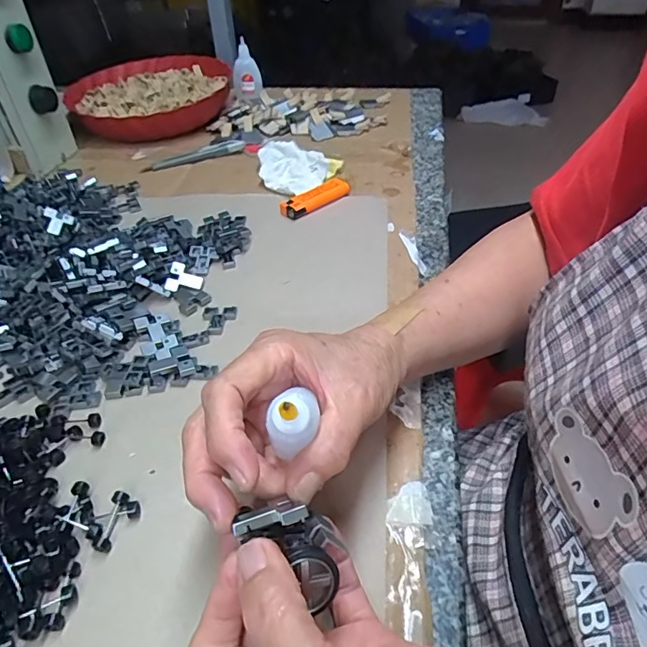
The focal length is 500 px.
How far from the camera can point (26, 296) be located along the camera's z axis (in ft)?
1.32

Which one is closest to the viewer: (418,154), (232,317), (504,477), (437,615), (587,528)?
(587,528)

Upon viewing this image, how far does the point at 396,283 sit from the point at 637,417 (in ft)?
0.90

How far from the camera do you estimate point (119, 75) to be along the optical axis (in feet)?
2.51

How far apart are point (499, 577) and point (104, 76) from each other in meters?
0.83

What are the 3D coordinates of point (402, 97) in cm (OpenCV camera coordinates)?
(12.7, -36.3, 79.6)

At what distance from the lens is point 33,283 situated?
40.6 centimetres

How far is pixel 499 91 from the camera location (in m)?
2.51

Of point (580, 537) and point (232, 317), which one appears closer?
point (580, 537)

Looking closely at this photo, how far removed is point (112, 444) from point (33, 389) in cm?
8.3

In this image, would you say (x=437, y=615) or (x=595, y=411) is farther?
(x=437, y=615)

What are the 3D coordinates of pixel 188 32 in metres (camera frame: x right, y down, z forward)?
(-0.678, -1.463, 2.490)

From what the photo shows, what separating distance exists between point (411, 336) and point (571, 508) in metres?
0.12

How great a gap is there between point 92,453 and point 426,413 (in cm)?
21.6

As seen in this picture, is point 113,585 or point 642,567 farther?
point 113,585

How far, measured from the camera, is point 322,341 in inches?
10.20

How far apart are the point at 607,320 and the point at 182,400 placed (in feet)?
0.84

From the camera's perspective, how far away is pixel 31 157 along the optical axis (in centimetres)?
59.4

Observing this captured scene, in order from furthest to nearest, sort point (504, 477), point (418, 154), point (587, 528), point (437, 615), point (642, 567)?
point (418, 154) > point (504, 477) > point (437, 615) > point (587, 528) > point (642, 567)

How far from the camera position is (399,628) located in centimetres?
23.5

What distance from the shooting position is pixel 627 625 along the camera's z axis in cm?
18.4

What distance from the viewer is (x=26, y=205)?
18.74 inches

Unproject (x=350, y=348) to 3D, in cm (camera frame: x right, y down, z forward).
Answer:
(1.4, 1.3, 26.3)
